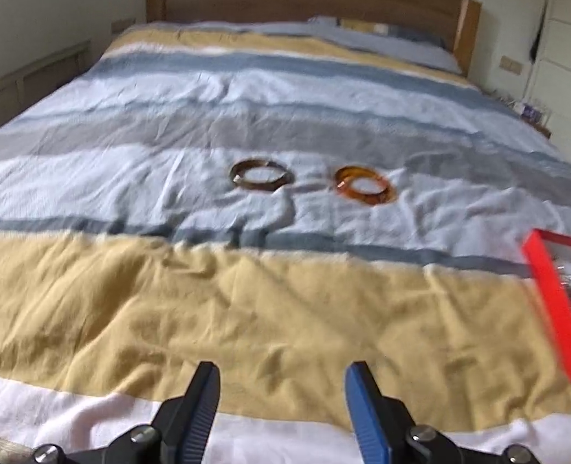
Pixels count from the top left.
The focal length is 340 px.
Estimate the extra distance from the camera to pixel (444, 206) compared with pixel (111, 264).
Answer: 6 inches.
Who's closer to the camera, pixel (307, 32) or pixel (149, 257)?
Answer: I'd say pixel (149, 257).
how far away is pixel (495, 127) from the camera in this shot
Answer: It's roughly 31 inches from the lens.
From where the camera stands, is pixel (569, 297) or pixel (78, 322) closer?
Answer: Closer: pixel (78, 322)
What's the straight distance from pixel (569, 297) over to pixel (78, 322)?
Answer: Around 21 inches.
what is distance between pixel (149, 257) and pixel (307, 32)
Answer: ~58 inches
